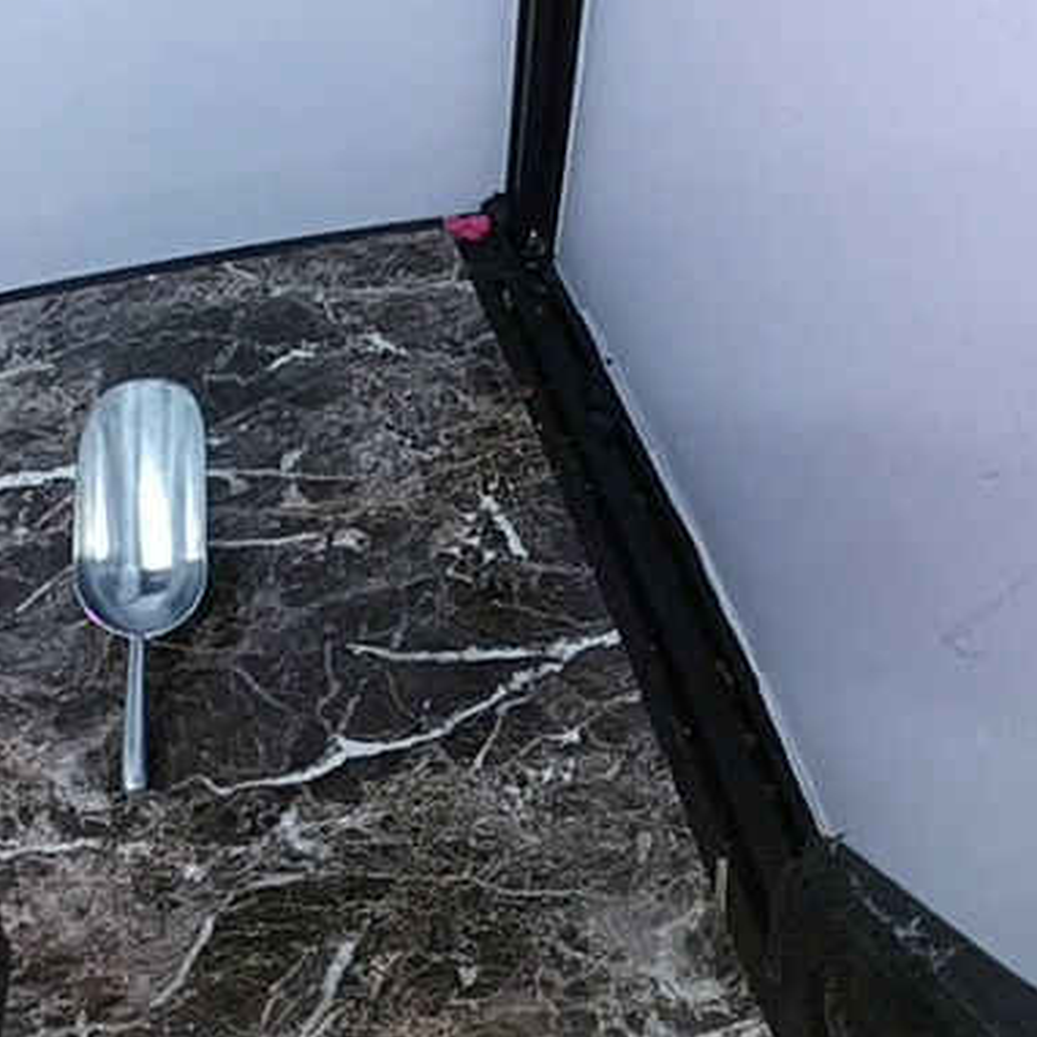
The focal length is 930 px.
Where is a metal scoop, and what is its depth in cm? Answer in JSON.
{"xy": [142, 453], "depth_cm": 39.1}
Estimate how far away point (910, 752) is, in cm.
30.1
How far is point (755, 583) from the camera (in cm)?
41.4
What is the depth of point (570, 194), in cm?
57.4
